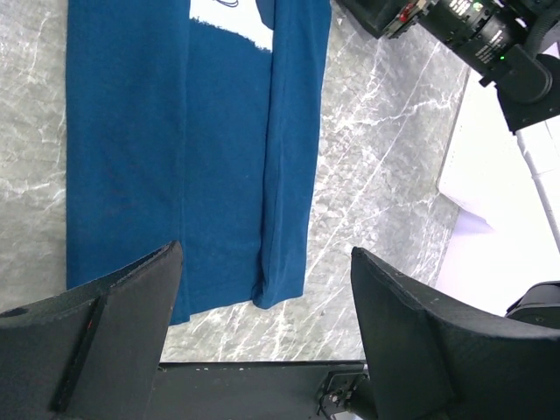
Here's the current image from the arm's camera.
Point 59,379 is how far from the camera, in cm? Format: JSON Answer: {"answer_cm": 6.8}
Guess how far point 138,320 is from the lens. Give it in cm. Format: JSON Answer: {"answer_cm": 10.5}
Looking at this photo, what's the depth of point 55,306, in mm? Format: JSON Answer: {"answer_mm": 79}
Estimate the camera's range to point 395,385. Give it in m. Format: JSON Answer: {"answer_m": 0.092}
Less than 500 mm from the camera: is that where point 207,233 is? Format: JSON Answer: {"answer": true}
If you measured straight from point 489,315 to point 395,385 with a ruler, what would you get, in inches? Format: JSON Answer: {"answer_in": 1.2}
